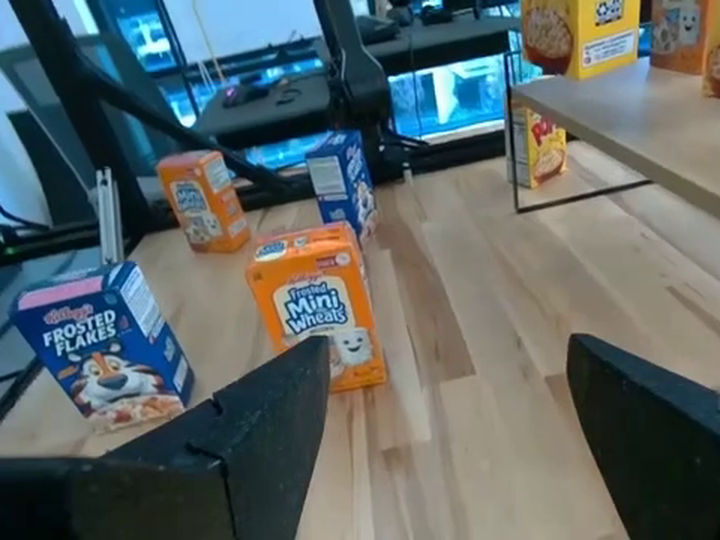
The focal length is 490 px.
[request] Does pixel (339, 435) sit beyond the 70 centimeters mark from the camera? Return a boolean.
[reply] false
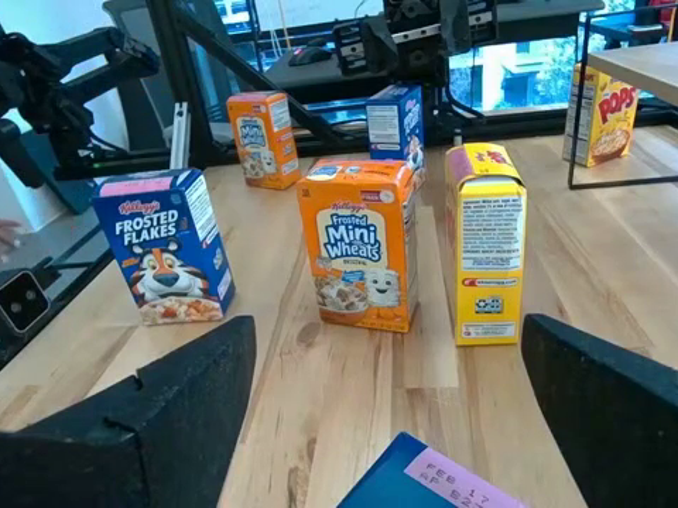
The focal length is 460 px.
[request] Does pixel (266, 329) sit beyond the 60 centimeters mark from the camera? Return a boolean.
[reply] false
